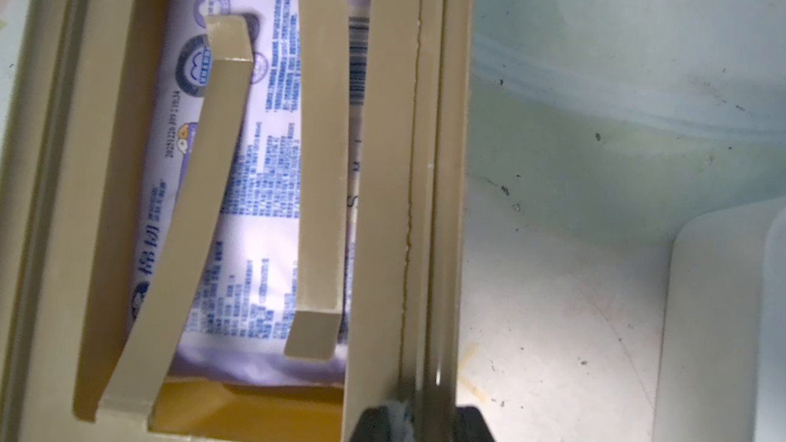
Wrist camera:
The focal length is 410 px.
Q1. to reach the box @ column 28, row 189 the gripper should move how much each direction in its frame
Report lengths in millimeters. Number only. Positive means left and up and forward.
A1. [111, 35, 42]

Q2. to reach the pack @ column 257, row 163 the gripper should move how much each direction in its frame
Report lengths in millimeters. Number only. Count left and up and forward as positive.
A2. [47, 38, 52]

